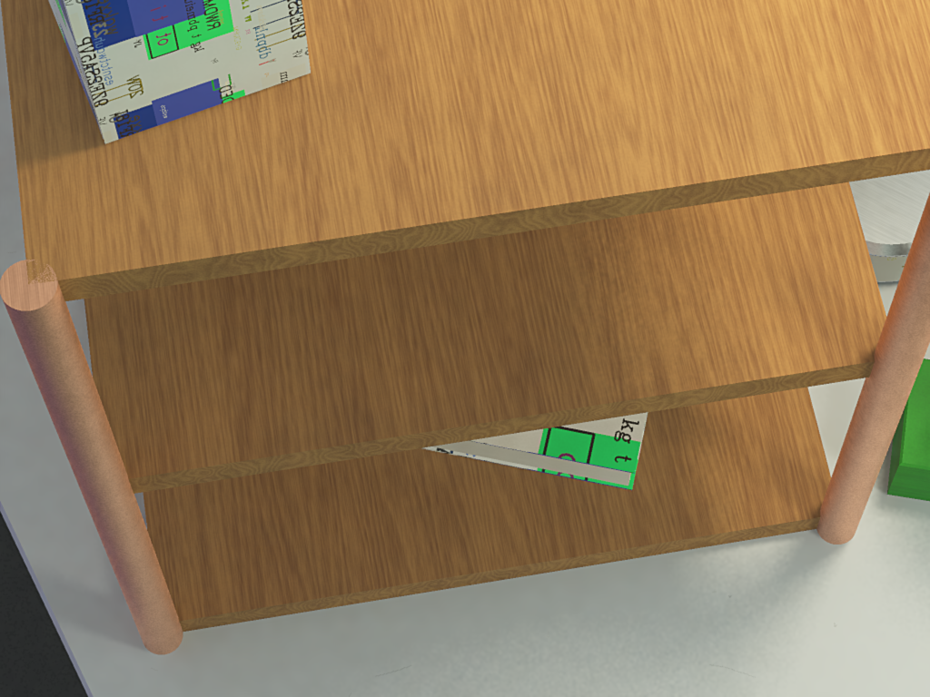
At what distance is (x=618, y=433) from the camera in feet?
3.472

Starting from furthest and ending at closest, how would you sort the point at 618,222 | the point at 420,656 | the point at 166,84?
1. the point at 420,656
2. the point at 618,222
3. the point at 166,84

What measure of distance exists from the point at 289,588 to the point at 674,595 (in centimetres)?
17.5

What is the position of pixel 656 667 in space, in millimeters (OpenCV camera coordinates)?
(86, 144, 1047)

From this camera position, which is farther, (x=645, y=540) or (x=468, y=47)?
(x=645, y=540)

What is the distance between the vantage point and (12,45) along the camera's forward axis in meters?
0.786

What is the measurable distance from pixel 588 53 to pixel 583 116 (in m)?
0.025

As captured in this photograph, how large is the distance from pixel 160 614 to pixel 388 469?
131 mm

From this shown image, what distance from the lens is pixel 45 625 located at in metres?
1.712

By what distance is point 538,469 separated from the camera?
107.2cm

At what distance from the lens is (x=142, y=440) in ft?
2.958

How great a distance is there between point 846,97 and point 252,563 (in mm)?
401

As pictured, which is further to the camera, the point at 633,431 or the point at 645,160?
the point at 633,431

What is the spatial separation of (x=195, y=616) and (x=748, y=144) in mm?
397

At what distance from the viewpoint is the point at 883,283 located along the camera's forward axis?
1131 mm

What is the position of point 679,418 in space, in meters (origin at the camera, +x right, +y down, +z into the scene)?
(0.100, 0.033, 1.084)

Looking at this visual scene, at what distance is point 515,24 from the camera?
0.788m

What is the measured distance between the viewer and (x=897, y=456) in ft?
3.480

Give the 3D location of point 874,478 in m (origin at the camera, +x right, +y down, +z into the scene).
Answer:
(0.177, 0.056, 1.007)

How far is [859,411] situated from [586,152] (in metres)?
0.242

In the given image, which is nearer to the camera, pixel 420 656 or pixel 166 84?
pixel 166 84

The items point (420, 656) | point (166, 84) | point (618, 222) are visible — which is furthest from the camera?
point (420, 656)

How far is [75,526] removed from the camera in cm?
107.9
